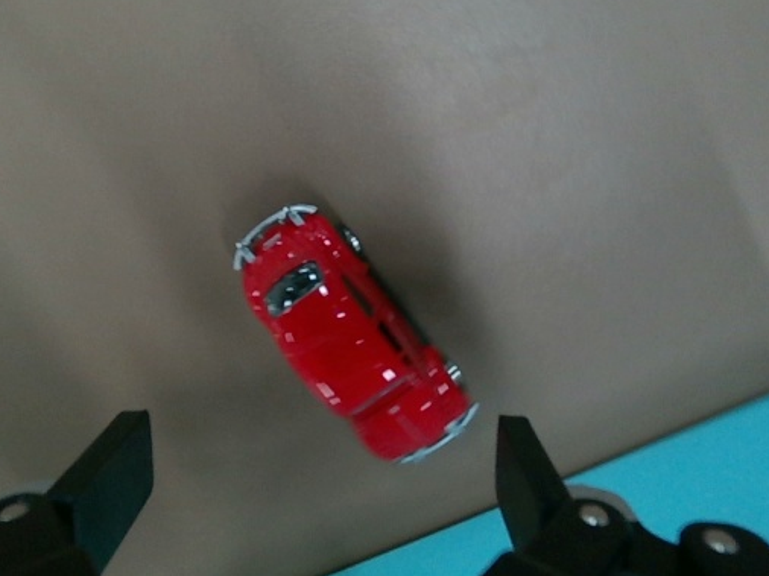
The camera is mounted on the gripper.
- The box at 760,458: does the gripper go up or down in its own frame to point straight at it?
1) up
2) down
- 2
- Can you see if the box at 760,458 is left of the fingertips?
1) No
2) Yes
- 1
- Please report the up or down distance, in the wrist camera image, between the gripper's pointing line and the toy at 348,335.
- 1.2 cm up
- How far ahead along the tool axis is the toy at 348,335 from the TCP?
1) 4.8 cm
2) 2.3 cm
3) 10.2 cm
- 1
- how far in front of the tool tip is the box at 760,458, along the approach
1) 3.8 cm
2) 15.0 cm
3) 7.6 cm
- 3
